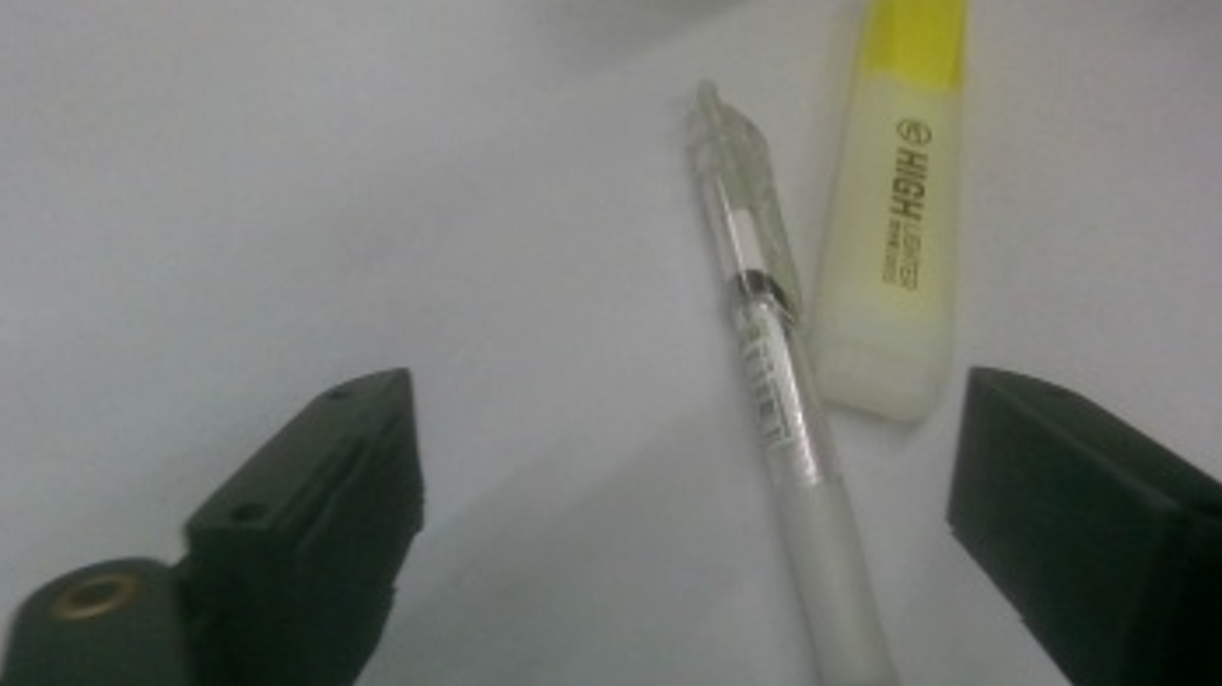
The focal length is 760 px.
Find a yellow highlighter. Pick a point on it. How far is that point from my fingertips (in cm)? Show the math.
Where the fingertips would meet: at (677, 418), depth ≈ 11.4 cm
Yellow highlighter: at (884, 299), depth ≈ 13.9 cm
Forward = object depth − fingertip depth = 13.9 − 11.4 = 2.5 cm
Right of the fingertips ≈ 4.0 cm
Down from the fingertips ≈ -2.0 cm
Distance = √(forward² + right² + down²) = √(2.5² + 4.0² + (-2.0)²) = 5.1 cm
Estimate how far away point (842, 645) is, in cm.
12.2
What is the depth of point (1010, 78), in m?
0.196
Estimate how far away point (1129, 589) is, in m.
0.068
